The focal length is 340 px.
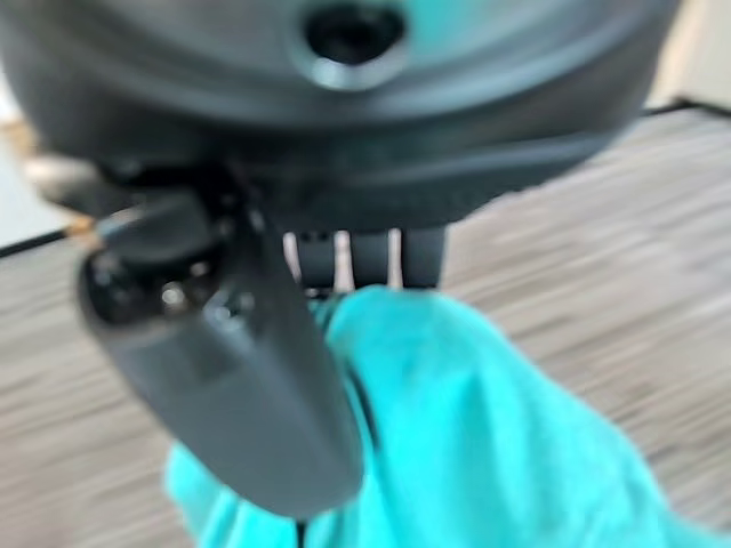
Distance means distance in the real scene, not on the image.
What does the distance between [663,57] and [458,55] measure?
3.7 centimetres

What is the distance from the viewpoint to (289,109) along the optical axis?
4.9cm

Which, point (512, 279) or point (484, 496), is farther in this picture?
point (512, 279)

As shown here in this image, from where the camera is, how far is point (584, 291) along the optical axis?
79.6 cm

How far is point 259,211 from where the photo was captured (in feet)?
0.215

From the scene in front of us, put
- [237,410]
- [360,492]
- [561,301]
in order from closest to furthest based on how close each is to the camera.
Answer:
[237,410]
[360,492]
[561,301]

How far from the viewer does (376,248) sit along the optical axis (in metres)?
0.140

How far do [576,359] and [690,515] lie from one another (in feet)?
0.907

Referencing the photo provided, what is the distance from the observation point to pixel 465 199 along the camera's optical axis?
6.7 cm

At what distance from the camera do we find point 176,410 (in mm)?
65

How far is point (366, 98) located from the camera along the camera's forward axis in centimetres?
4.8

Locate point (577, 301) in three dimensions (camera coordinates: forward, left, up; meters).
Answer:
(0.779, -0.481, -0.037)

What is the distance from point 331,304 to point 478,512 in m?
0.077

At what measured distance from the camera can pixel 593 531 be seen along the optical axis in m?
0.067

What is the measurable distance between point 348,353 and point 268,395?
0.146 feet

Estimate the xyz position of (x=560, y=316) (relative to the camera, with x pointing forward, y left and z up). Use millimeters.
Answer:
(758, -430, -69)

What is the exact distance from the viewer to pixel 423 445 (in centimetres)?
9.8

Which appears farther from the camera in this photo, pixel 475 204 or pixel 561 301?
pixel 561 301

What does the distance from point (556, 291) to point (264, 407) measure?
2.870 feet

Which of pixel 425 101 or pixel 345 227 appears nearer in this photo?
pixel 425 101

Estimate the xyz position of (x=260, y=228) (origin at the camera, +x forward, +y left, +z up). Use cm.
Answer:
(6.5, 2.0, 1.1)

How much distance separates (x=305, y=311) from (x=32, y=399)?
1.191 meters

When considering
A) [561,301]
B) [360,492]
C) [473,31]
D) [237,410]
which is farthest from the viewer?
[561,301]
